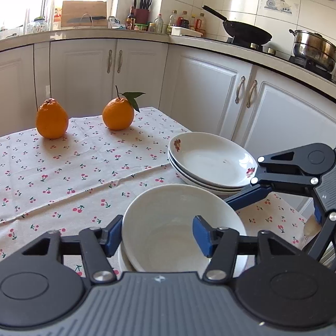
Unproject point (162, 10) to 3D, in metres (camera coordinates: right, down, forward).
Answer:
(-0.028, -1.205, 1.099)

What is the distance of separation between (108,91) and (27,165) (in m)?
0.894

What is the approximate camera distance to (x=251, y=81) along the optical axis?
0.778 metres

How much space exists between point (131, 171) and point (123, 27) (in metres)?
1.394

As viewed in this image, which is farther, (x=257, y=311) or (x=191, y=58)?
(x=191, y=58)

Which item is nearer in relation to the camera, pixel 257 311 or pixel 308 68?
pixel 257 311

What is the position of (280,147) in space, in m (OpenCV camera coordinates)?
(0.515, -0.095, 0.775)

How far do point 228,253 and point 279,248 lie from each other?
2.9 cm

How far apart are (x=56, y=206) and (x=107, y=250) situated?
0.202 m

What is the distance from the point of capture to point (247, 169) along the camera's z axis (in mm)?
368

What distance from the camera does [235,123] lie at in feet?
3.029

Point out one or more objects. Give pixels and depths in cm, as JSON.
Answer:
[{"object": "white bowl", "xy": [174, 227], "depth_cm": 18.4}, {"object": "cherry-print tablecloth", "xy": [59, 175], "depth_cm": 30.1}]

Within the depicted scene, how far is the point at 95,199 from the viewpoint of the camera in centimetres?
27.9

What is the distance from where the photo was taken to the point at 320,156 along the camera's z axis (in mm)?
138

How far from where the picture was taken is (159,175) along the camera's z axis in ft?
1.159

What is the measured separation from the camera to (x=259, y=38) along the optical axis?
83.1 centimetres

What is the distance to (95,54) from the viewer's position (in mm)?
872

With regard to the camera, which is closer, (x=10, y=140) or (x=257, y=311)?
(x=257, y=311)
